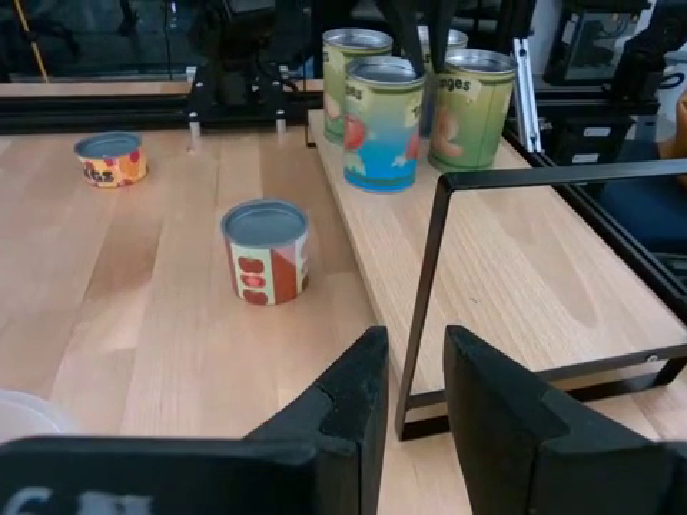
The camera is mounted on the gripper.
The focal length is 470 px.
I need to know: is point (299, 163) nearer the camera than point (418, 442) is?
No
What's the camera-distance offset of point (78, 123) beyond point (100, 199)? No need to be exact.
About 0.11 metres
Distance of point (100, 199) relative to point (362, 23)? No need to be exact.
About 0.62 metres
is the camera less than 2 metres away from point (362, 23)
Yes
If you measured from the camera, would point (364, 382) or point (666, 272) be closer?
Point (364, 382)
